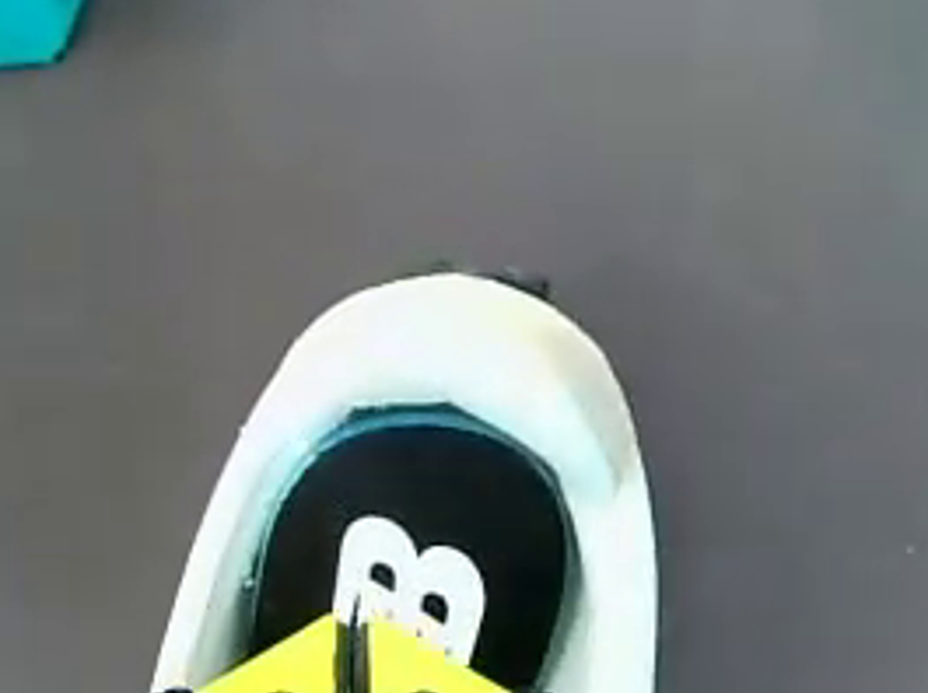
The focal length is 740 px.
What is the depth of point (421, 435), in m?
0.12
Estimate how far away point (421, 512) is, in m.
0.12
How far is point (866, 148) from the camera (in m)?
0.21
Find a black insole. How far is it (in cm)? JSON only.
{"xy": [471, 495], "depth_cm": 11.7}
